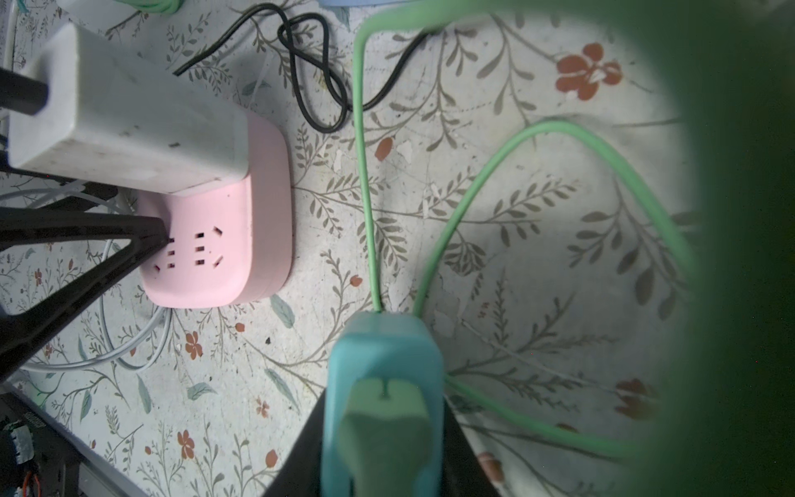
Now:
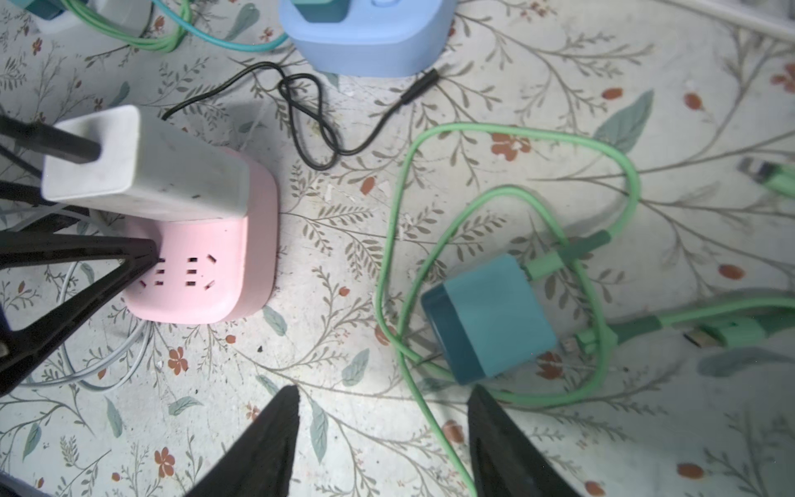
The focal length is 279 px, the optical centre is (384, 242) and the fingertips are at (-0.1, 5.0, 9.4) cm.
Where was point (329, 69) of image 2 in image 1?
[337, 4]
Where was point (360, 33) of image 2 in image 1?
out of view
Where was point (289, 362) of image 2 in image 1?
[297, 358]
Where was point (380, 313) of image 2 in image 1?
[398, 309]
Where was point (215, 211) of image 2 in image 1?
[207, 167]
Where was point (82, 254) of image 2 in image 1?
[75, 233]
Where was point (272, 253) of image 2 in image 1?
[288, 233]
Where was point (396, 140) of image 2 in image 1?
[419, 85]
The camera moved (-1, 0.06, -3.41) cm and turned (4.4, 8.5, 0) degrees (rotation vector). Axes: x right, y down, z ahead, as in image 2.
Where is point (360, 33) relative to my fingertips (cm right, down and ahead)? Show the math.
Same point in image 1: out of view, so can't triangulate
Depth by eye ≈ 14.2 cm
Right of the camera ≈ -1.2 cm
Down from the camera ≈ -10.0 cm
Offset = (right, down, depth) - fingertips = (-1.2, -10.0, 14.2) - (-0.1, 5.0, 9.4) = (-1.1, -15.0, 4.8) cm
Between the fingers? no
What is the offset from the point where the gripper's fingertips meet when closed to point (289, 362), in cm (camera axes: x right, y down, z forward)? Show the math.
Same point in image 1: (297, 358)
Lens distortion: small
Corrected for the turn = (297, 358) rotated by (-4.4, -8.5, 0) degrees = (245, 392)
Disparity in x = 245 - 289 = -44 px
Pixels from centre = 245 - 384 = -139 px
Depth = (focal length · move right - pixels from centre · move ahead) / disparity = (279 · (-1) - (-139) · (-3.41)) / (-44) = (-279 - 473.99) / (-44) = -752.99 / (-44) = 17.1 cm
Right of the camera ≈ -5.8 cm
Down from the camera ≈ 6.9 cm
Offset = (right, down, depth) - fingertips = (-5.8, 6.9, 17.1) - (-0.1, 5.0, 9.4) = (-5.7, 1.9, 7.7) cm
Between the fingers? no
